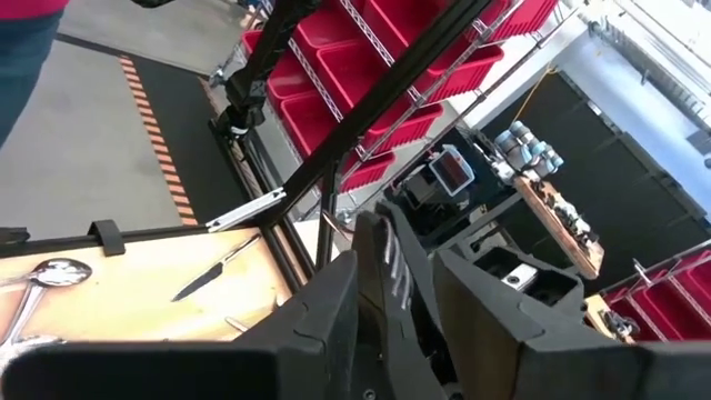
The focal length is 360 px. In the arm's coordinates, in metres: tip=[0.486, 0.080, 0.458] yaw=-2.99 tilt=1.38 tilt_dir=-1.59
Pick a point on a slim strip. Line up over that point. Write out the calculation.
Slim strip: pixel (392, 269)
Spot straight below the gripper: below the image
Offset right in the image ≈ 0.015 m
Offset up in the image ≈ 0.016 m
Image right, in the arm's axes = (cos(yaw), sin(yaw)) = (cos(-2.99), sin(-2.99)) = (-0.989, -0.151)
Image up, in the arm's axes = (-sin(yaw), cos(yaw)) = (0.151, -0.989)
Move = offset right × image right + offset up × image up = 0.015 × (-0.989, -0.151) + 0.016 × (0.151, -0.989) = (-0.012, -0.018) m
New position = tip + move = (0.486, 0.080) + (-0.012, -0.018) = (0.474, 0.062) m
Distance to move = √((-0.012)² + (-0.018)²) = 0.022 m
Lined up to begin with (within 0.02 m)? 0.022 ≥ 0.02, so no
